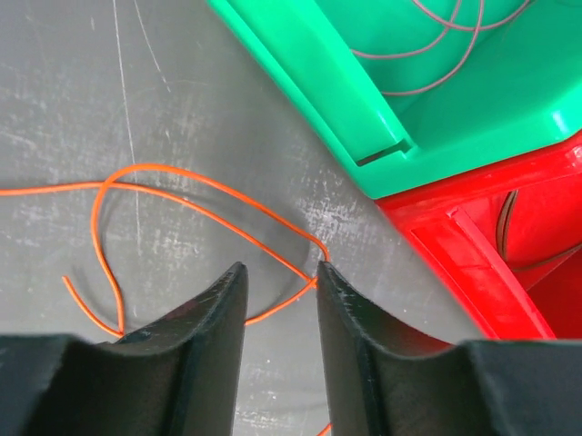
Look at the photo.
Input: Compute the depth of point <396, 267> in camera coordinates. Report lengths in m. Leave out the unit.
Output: 0.181
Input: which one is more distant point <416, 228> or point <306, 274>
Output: point <306, 274>
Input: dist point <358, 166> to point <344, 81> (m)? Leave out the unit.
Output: 0.030
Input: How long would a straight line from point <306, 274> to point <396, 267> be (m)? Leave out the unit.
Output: 0.047
